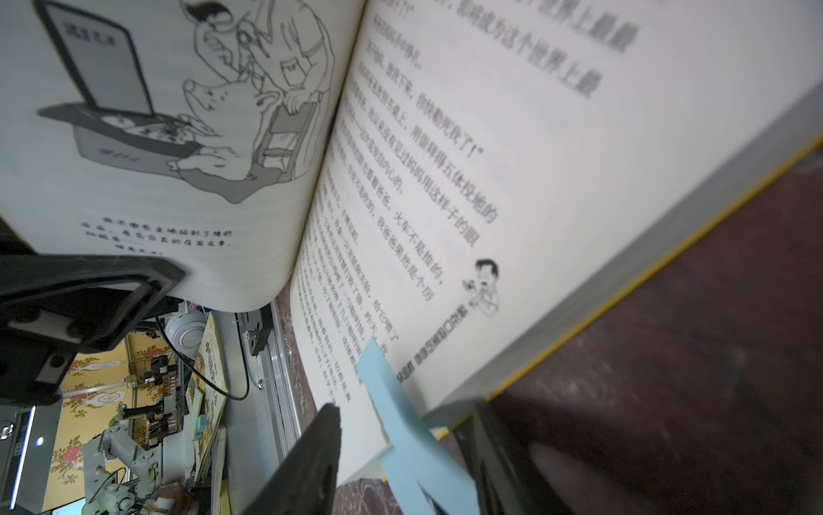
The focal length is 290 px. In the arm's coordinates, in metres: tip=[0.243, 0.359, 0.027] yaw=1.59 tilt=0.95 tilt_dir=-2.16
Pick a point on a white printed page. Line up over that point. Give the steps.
White printed page: at (167, 106)
Where the gripper would land: (406, 417)
Error right in the picture ~ -0.045 m
Error up in the picture ~ 0.092 m
Picture right, in the arm's axes = (cos(yaw), sin(yaw)) = (cos(1.59), sin(1.59)) = (-0.019, 1.000)
Picture up, in the arm's axes = (-sin(yaw), cos(yaw)) = (-1.000, -0.019)
Move = error right * picture right + error up * picture up = -0.045 * (-0.019, 1.000) + 0.092 * (-1.000, -0.019) = (-0.091, -0.047) m
New position = tip + move = (0.243, 0.359) + (-0.091, -0.047) = (0.152, 0.312) m
Length of the move = sqrt((-0.091)**2 + (-0.047)**2) = 0.102 m
Lined up before the move (within 0.02 m)? 0.102 >= 0.02, so no
